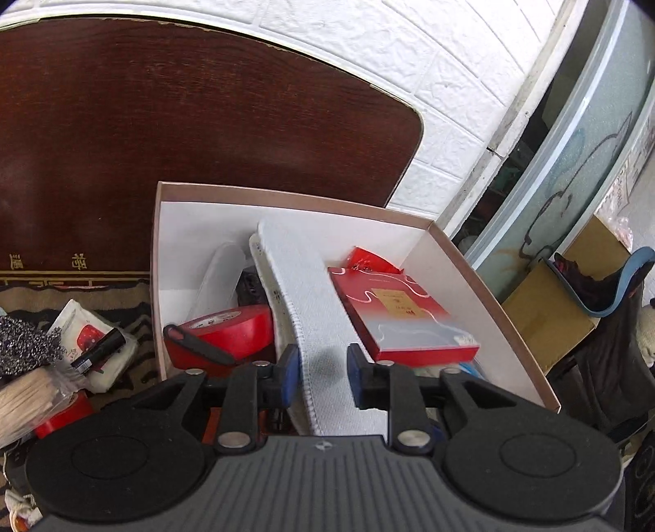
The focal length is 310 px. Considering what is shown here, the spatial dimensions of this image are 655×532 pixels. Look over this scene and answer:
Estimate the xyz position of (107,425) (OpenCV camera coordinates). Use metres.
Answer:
(-0.051, 0.036, 0.053)

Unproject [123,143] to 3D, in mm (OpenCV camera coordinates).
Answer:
(-145, -97, 171)

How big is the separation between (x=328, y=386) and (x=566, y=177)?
838 mm

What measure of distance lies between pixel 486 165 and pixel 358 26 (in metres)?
0.312

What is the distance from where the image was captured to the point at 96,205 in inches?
7.53

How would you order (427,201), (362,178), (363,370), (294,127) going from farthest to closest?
1. (427,201)
2. (362,178)
3. (294,127)
4. (363,370)

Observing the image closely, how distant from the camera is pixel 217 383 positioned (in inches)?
3.64

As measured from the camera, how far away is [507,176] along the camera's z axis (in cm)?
49.7

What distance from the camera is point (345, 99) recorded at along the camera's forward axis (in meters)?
0.222

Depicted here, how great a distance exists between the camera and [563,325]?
75.2 centimetres

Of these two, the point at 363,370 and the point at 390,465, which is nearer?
the point at 390,465

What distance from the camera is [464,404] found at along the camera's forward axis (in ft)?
0.229

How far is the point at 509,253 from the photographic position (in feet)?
2.392

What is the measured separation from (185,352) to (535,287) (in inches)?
41.61

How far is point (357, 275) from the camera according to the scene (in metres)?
0.305

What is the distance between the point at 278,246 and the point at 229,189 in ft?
0.194

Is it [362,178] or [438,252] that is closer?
[362,178]

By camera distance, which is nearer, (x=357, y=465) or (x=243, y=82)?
(x=357, y=465)

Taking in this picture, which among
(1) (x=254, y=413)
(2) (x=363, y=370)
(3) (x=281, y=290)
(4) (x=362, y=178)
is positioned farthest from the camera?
(4) (x=362, y=178)

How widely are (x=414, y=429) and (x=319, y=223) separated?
0.751 feet

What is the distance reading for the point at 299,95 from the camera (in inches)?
8.10

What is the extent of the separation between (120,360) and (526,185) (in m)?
0.687

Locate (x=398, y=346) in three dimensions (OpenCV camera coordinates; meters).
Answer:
(0.054, 0.048, 0.206)
